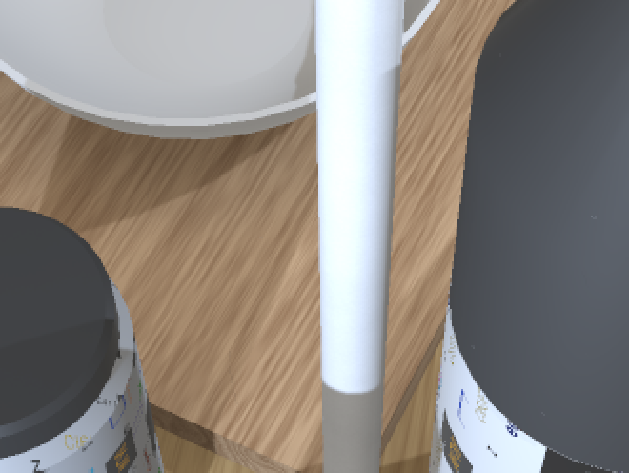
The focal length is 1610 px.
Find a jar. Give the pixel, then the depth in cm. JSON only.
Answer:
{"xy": [14, 416], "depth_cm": 38.4}

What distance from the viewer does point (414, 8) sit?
565 mm

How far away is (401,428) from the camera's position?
53.6cm

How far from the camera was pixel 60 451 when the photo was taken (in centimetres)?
39.9

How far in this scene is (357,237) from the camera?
0.362 meters

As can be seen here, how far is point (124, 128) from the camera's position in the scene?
1.734 feet

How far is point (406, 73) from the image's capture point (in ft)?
1.952

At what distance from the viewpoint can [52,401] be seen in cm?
38.6
